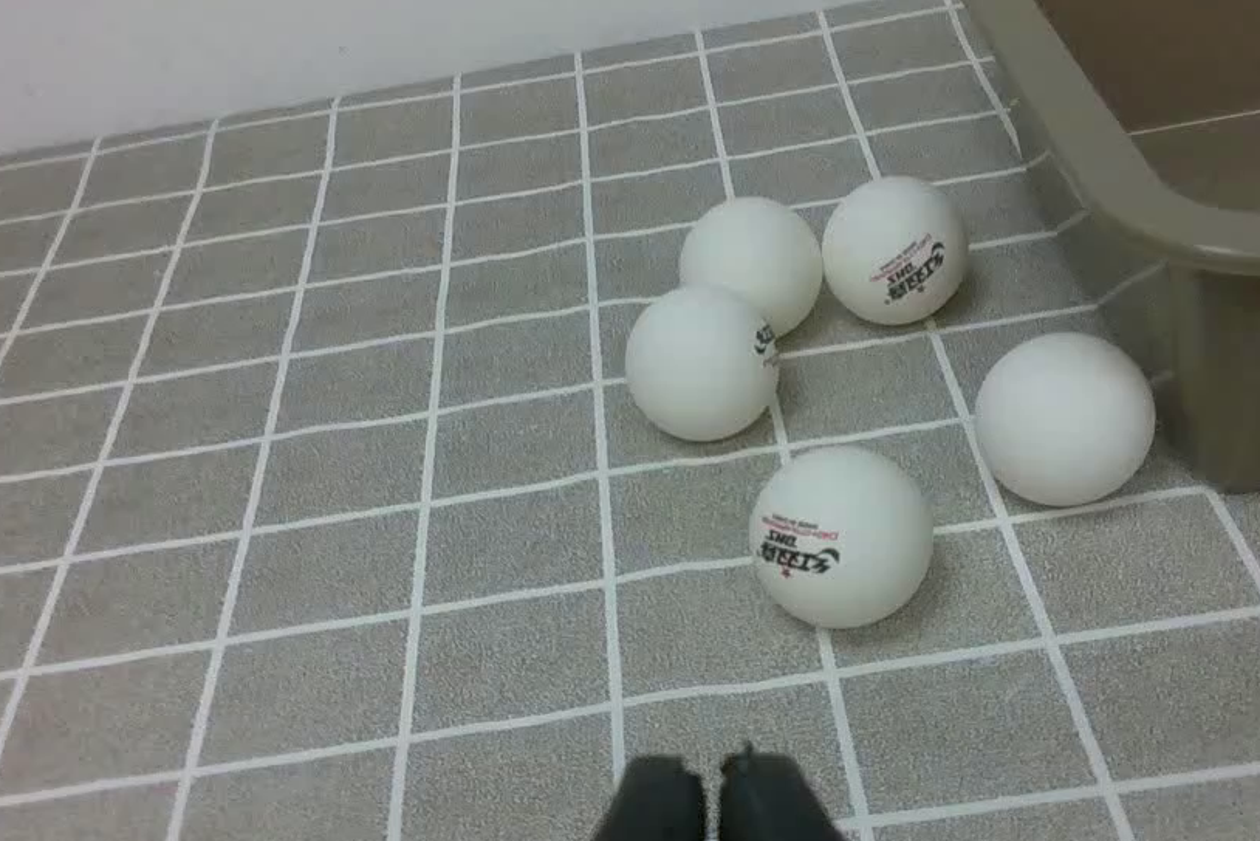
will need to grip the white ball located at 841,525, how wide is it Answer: It measures about 4.0 centimeters.
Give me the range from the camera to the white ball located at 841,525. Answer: Approximately 29.8 centimeters.
